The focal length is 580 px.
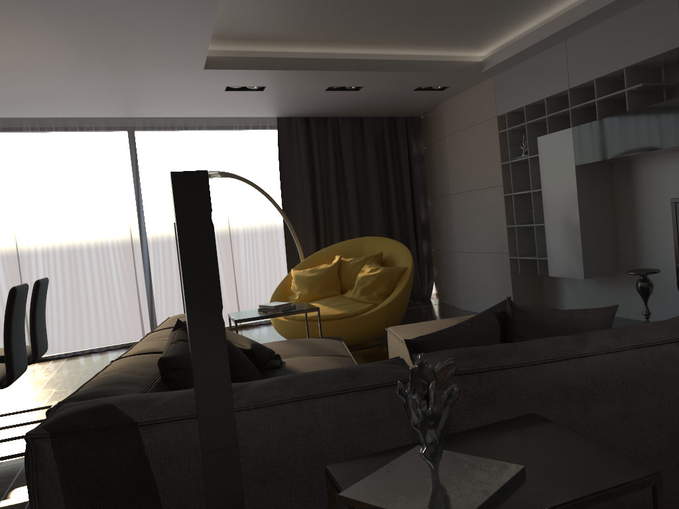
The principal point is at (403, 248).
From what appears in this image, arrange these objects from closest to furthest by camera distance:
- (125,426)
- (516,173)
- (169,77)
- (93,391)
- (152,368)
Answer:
(125,426) → (93,391) → (152,368) → (169,77) → (516,173)

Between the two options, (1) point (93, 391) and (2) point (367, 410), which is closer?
(2) point (367, 410)

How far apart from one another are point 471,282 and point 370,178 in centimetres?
196

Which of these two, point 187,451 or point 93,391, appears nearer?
point 187,451

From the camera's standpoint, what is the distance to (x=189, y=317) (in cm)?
119

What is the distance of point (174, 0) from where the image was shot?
3.33 meters

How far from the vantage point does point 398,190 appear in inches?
311

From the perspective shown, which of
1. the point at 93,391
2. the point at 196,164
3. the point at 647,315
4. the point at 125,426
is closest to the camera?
the point at 125,426

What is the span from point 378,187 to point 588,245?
3.38m

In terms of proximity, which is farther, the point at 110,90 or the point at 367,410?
the point at 110,90

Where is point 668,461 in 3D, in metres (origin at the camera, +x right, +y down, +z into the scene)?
(0.82, 0.66, 1.82)

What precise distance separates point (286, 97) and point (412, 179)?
2.42m

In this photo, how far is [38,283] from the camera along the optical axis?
3989 mm

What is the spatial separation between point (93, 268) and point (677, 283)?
5.83m

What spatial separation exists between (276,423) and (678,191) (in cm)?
384

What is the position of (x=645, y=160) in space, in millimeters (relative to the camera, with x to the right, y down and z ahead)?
(1941, -712, 4681)

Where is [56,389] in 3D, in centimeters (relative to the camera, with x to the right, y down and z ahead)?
(-292, 118, 489)

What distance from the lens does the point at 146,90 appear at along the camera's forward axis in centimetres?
518

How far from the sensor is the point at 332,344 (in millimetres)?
3605

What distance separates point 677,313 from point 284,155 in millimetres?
4716

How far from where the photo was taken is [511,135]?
5.78 meters

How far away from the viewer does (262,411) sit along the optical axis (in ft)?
5.25

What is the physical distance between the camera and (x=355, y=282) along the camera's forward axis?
5701mm
